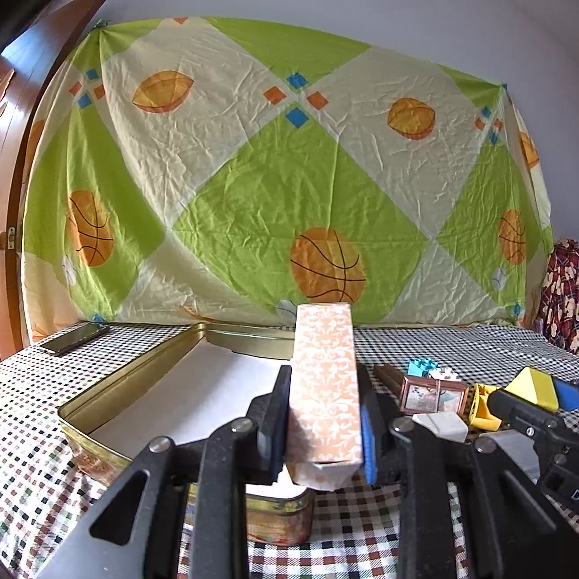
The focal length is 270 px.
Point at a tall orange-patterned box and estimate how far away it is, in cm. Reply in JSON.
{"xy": [324, 453], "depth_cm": 7.9}
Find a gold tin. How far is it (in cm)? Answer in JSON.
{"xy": [276, 521], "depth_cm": 10.7}
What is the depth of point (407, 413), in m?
0.266
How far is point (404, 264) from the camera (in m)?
0.563
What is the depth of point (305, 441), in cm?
8.3
